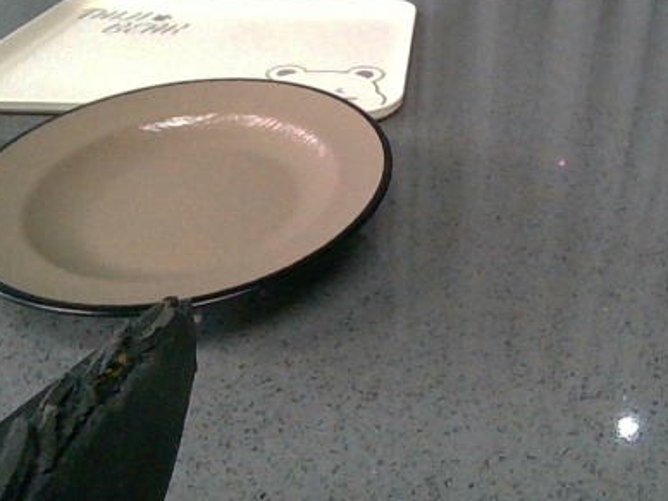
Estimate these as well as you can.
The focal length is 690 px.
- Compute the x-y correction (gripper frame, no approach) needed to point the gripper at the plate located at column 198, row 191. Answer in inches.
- Go 5.0 inches to the left and 5.6 inches down.
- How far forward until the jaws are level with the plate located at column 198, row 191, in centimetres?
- About 25.8 centimetres.
